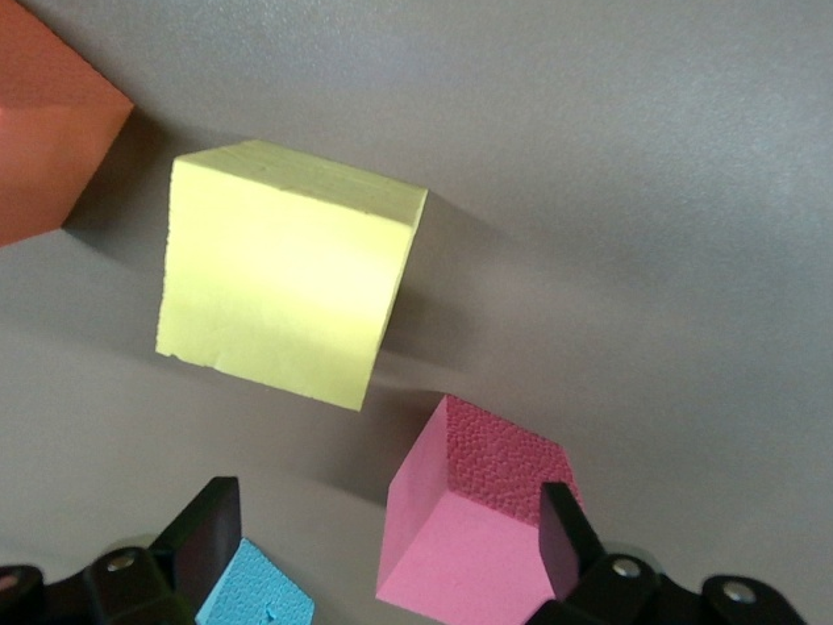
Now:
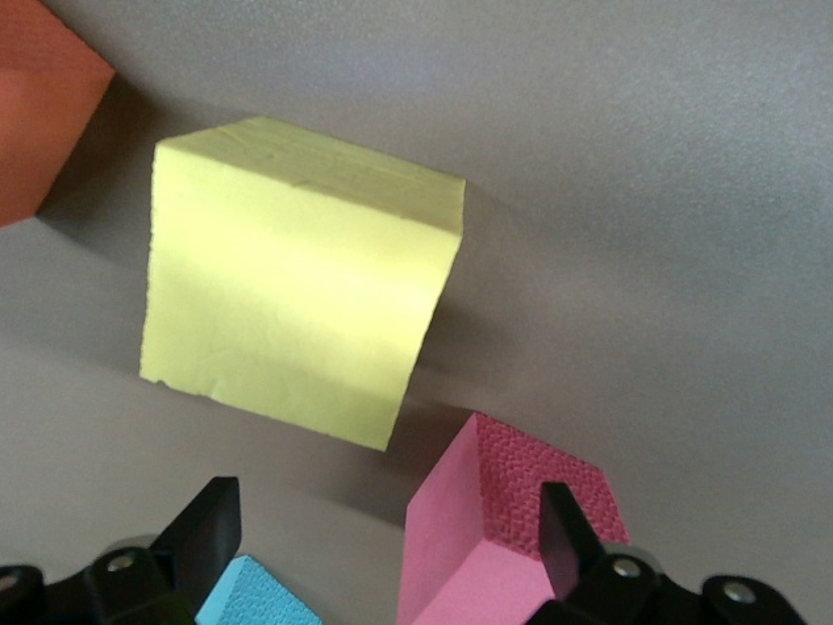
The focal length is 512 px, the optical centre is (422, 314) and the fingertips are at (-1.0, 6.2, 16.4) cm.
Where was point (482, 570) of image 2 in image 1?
[447, 520]
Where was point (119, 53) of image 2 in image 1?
[137, 90]
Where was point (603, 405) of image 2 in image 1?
[558, 386]
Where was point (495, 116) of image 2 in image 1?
[450, 136]
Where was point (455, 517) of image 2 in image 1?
[427, 481]
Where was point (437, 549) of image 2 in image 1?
[411, 511]
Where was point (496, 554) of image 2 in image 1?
[459, 505]
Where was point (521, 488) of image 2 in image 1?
[484, 455]
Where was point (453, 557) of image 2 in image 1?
[423, 513]
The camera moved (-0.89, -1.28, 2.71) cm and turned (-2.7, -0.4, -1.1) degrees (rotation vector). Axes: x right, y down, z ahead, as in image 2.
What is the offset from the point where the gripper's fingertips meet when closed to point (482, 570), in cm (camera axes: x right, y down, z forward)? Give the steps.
Match in image 1: (447, 520)
Lens distortion: small
Corrected for the turn = (447, 520) rotated by (2.7, 0.4, 1.1) degrees = (446, 493)
Disparity in y = 493 - 570 = -77 px
Pixels from centre = 493 - 314 = 179 px
Depth = (focal length · move down - pixels from centre · move ahead) / disparity = (512 · (-1.28) - 179 · 2.71) / (-77) = (-655.36 - 485.09) / (-77) = -1140.45 / (-77) = 14.8 cm
Right of the camera = (x - centre x) · depth / focal length = (482 - 422) · 14.8 / 512 = 1.7 cm
Down from the camera = (y - centre y) · depth / focal length = (570 - 314) · 14.8 / 512 = 7.4 cm
Offset = (right, down, depth) - fingertips = (1.7, 7.4, 14.8) - (-1.0, 6.2, 16.4) = (2.7, 1.2, -1.6) cm
Is that point where the fingertips would close? maybe
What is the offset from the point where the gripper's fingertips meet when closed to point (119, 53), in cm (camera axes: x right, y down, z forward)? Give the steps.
Match in image 1: (137, 90)
Lens distortion: small
Corrected for the turn = (137, 90) rotated by (2.7, 0.4, 1.1) degrees = (140, 56)
Disparity in x = 140 - 119 = 21 px
Pixels from centre = 140 - 422 = -282 px
Depth = (focal length · move right - pixels from centre · move ahead) / disparity = (512 · (-0.89) - (-282) · 2.71) / 21 = (-455.68 - (-764.22)) / 21 = 308.54 / 21 = 14.7 cm
Right of the camera = (x - centre x) · depth / focal length = (119 - 422) · 14.7 / 512 = -8.7 cm
Down from the camera = (y - centre y) · depth / focal length = (53 - 314) · 14.7 / 512 = -7.5 cm
Offset = (right, down, depth) - fingertips = (-8.7, -7.5, 14.7) - (-1.0, 6.2, 16.4) = (-7.7, -13.7, -1.7) cm
Is that point where the fingertips would close? no
